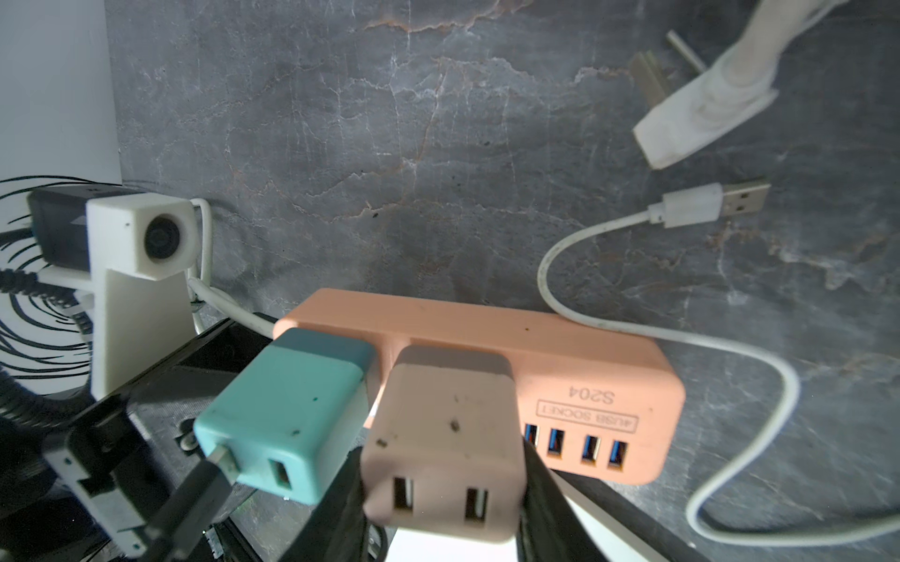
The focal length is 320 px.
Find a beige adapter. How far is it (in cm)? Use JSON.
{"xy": [442, 463], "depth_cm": 7.3}
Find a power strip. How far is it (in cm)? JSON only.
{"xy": [598, 383], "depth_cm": 11.1}
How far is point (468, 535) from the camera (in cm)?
7.7
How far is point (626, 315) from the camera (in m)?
0.14
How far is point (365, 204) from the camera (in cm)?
20.1
